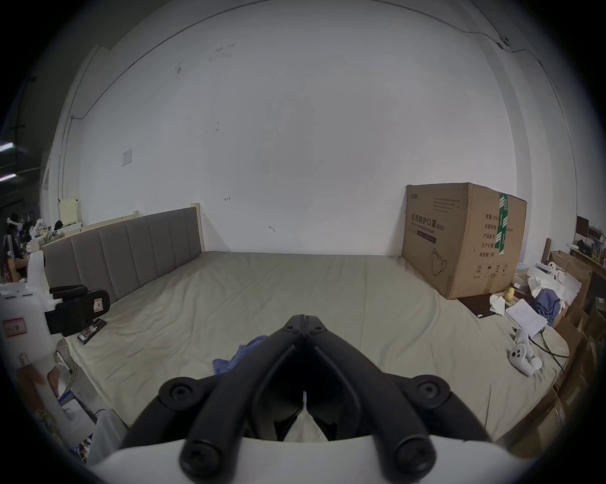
Pick the nearer of the spot at pixel (401, 315) and the spot at pixel (255, 255).
A) the spot at pixel (255, 255)
B) the spot at pixel (401, 315)
B
What's the range from the camera to the spot at pixel (278, 132)?
A) 298.9 centimetres
B) 210.3 centimetres
C) 104.2 centimetres
D) 148.0 centimetres
C
In this picture, how far from the camera is the spot at pixel (203, 270)?
A) 91.8 centimetres
B) 62.0 centimetres
C) 136.0 centimetres
D) 201.4 centimetres
A
